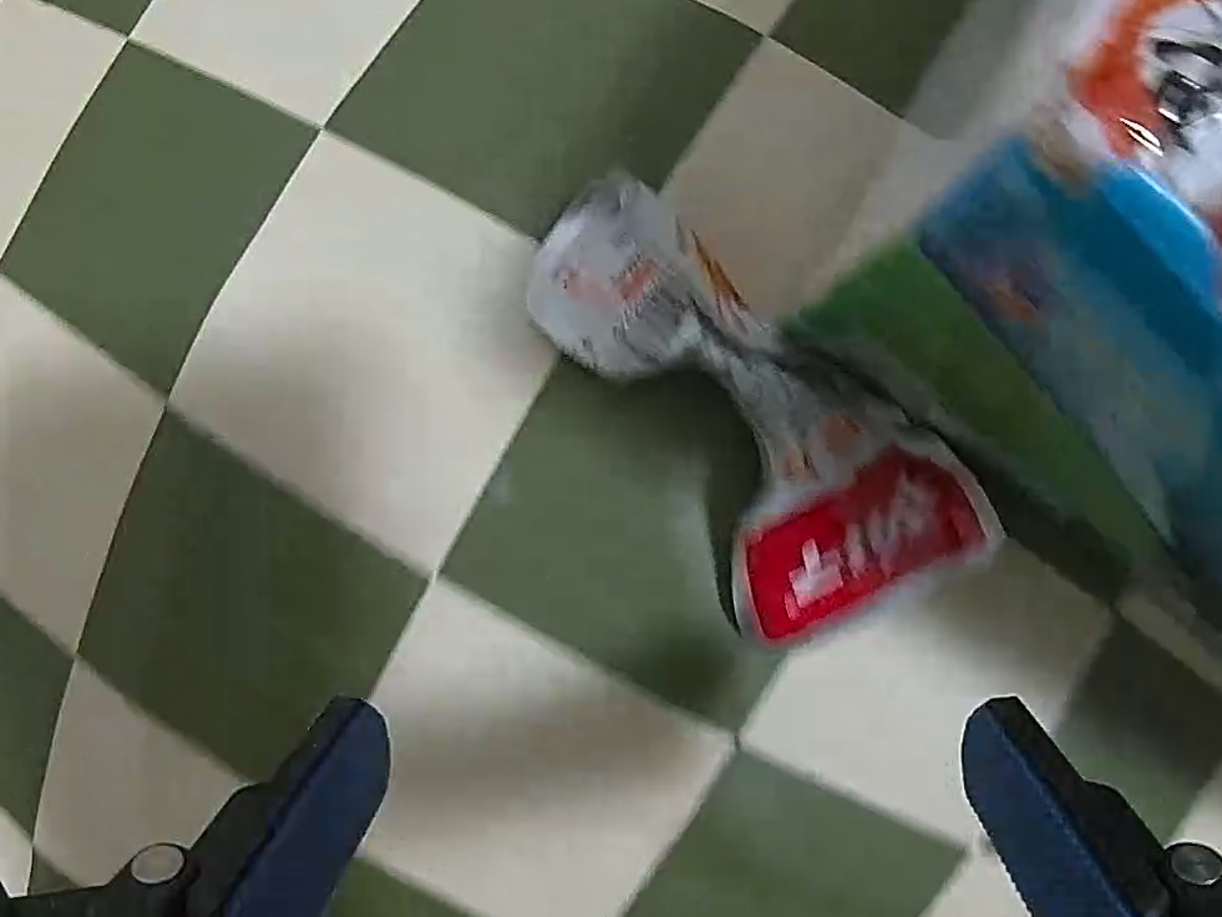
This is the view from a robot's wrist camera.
**Question:** how wide the red label is in inches? Round it.
**Answer:** That'd be about 1 inch.

